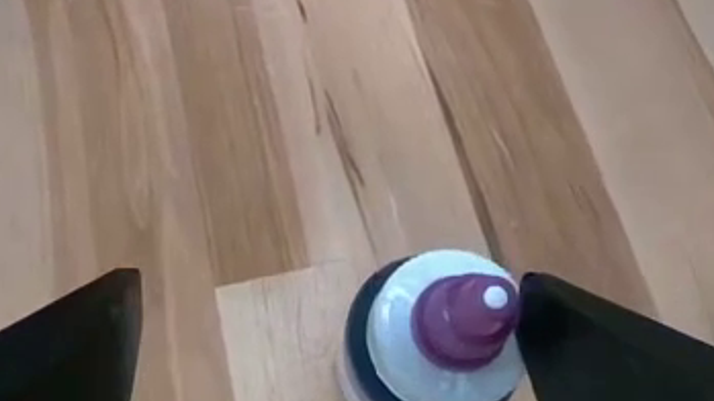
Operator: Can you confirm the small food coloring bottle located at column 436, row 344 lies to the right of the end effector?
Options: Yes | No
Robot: Yes
